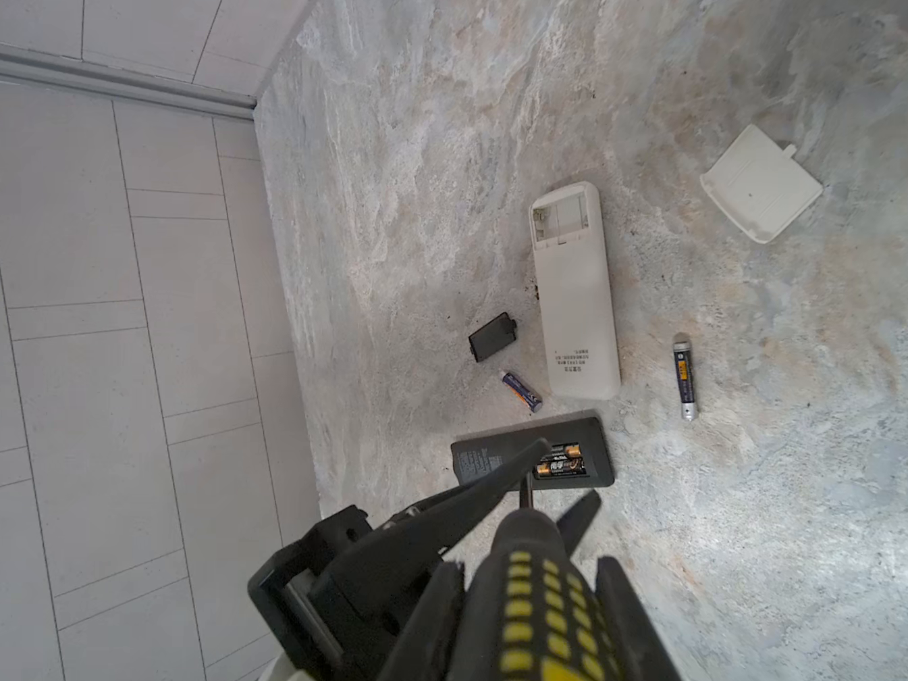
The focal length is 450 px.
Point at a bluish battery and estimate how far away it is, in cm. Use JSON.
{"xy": [520, 391], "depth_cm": 36.2}
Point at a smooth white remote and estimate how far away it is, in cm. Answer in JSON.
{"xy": [576, 305], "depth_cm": 30.2}
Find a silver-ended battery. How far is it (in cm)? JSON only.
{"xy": [686, 379], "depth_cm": 26.5}
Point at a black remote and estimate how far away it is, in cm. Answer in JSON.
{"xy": [599, 452], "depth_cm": 31.0}
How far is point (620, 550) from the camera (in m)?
0.322
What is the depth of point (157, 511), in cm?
62.8
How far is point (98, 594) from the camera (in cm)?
57.9
